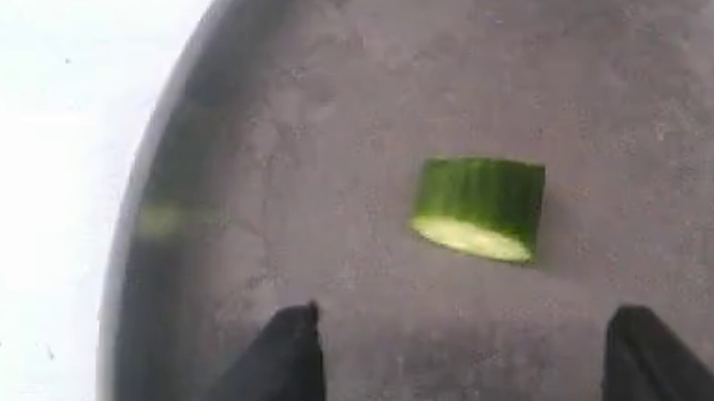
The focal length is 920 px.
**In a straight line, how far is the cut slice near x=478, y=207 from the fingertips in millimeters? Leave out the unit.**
35

